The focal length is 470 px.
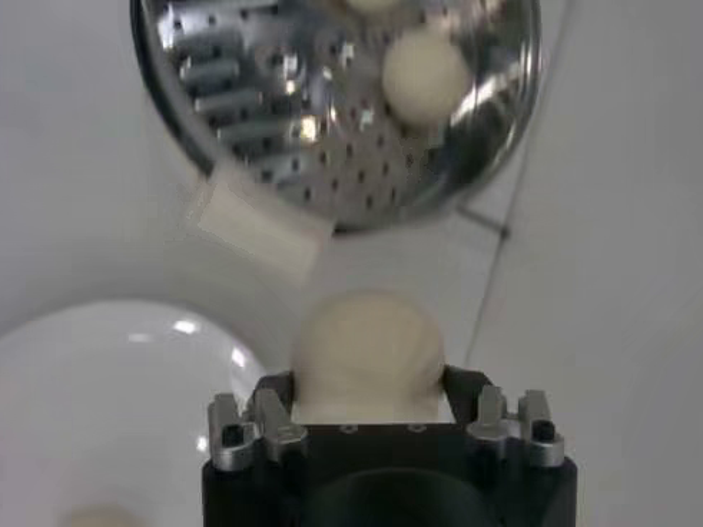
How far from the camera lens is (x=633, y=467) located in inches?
15.35

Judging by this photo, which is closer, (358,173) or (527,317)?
(358,173)

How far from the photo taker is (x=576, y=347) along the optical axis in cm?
48.2

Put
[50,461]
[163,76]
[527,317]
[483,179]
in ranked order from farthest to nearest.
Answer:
[527,317]
[50,461]
[483,179]
[163,76]

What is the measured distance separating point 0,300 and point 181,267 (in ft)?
0.50

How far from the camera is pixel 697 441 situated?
0.36 metres

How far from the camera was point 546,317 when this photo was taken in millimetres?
529

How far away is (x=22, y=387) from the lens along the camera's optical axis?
40.1cm

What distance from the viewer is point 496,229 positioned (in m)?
0.62

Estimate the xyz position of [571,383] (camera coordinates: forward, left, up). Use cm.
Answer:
(47.0, -22.1, -12.0)

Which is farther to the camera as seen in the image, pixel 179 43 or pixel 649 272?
pixel 649 272

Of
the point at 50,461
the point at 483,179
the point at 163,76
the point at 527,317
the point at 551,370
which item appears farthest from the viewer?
the point at 527,317

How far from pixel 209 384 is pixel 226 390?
0.02 meters

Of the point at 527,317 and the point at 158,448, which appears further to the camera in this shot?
the point at 527,317

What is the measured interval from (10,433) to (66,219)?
191mm

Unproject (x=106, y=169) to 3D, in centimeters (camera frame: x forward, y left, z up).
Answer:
(44.0, 22.9, 8.8)

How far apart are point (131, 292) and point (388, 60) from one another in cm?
31.3

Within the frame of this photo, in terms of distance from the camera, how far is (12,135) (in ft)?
1.35

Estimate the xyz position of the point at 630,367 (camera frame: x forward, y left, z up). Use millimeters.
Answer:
(425, -254, -94)

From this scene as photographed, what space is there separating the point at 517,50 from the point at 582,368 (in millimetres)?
304

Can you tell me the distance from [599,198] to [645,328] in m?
0.17

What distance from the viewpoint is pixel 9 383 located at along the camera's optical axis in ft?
1.30

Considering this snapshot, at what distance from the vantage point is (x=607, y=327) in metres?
0.46
